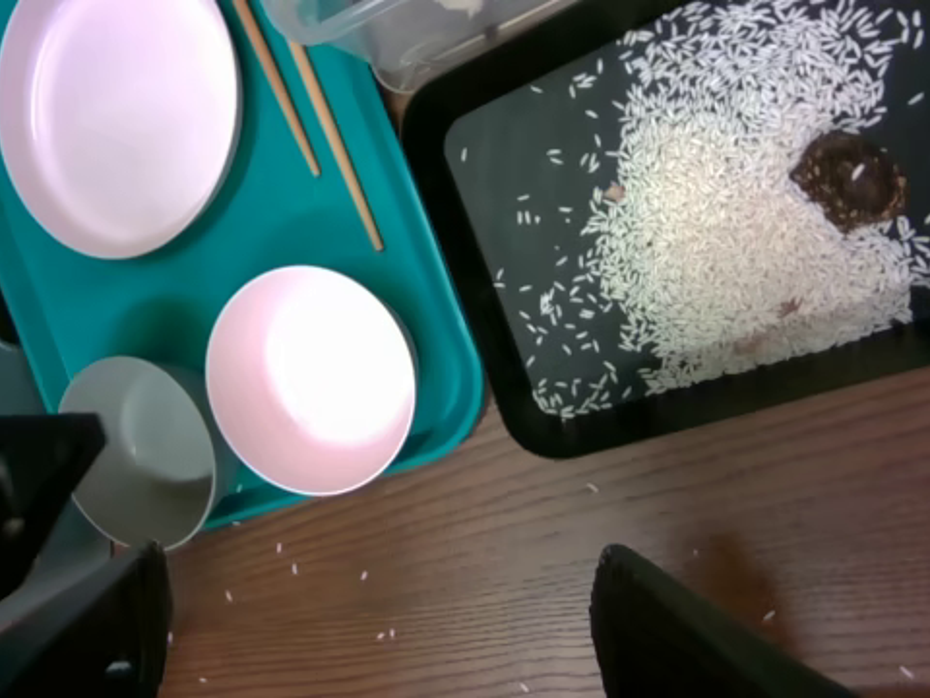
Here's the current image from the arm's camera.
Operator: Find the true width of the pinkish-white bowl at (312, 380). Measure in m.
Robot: roughly 0.114 m
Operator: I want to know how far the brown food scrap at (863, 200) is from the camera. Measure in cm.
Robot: Its depth is about 26.3 cm.
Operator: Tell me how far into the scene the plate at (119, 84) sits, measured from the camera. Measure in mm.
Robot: 388 mm from the camera.
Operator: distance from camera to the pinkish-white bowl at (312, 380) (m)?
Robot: The depth is 0.367 m.
